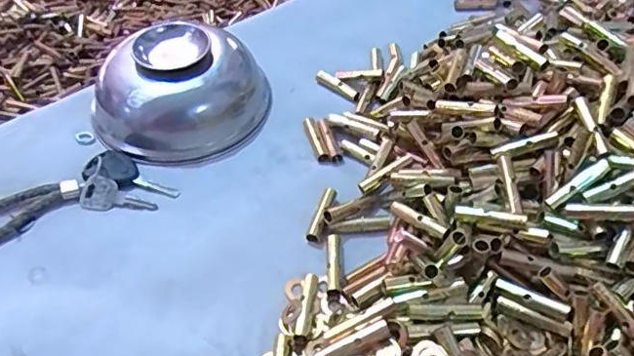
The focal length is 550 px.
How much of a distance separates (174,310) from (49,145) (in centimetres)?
17.8

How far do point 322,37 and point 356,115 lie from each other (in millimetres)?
118

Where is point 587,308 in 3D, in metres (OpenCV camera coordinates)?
(0.152, 0.073, 0.302)

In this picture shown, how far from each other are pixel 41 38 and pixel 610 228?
78.2cm

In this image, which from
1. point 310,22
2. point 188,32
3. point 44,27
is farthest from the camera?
point 44,27

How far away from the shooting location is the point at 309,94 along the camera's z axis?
0.477 meters

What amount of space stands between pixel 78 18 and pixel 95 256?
1.881ft

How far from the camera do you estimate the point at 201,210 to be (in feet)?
1.276

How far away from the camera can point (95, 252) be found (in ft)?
1.179

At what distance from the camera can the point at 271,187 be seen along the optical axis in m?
0.404

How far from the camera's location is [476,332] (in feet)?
1.027

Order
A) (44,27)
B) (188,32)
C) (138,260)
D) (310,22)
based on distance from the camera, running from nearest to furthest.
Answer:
(138,260) → (188,32) → (310,22) → (44,27)

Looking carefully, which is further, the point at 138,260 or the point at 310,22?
the point at 310,22

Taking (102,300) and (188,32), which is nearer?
(102,300)

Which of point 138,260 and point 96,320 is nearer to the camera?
point 96,320

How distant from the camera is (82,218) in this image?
0.378m

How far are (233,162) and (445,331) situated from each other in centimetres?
20.2

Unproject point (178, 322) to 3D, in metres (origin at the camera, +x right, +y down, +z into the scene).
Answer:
(-0.083, 0.086, 0.328)

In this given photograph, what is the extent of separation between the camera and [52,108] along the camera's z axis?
1.479 feet

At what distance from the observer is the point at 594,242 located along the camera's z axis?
12.84 inches

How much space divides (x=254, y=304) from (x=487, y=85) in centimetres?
21.7

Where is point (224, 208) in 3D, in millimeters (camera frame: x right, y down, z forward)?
(-65, 21, 391)

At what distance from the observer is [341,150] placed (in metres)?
0.429
